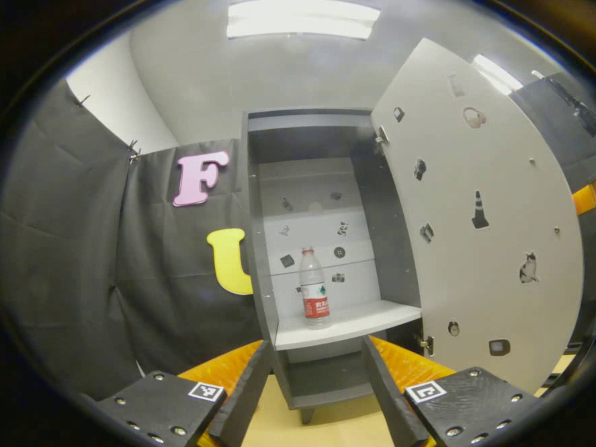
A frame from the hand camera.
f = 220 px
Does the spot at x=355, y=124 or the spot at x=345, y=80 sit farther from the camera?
The spot at x=345, y=80
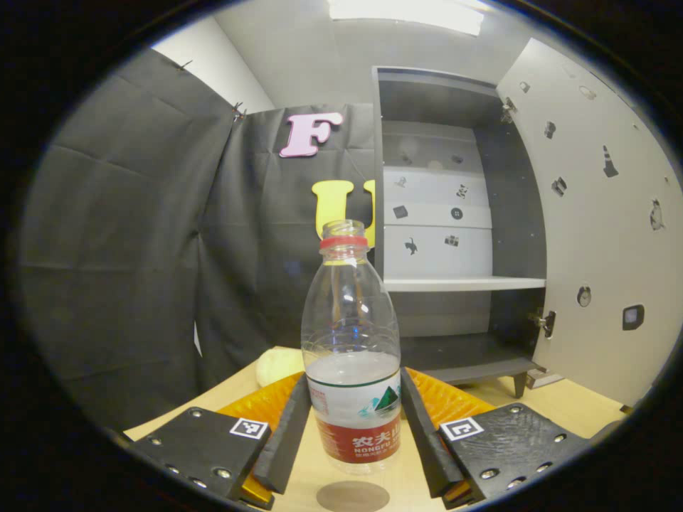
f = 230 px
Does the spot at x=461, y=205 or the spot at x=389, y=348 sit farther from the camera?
The spot at x=461, y=205
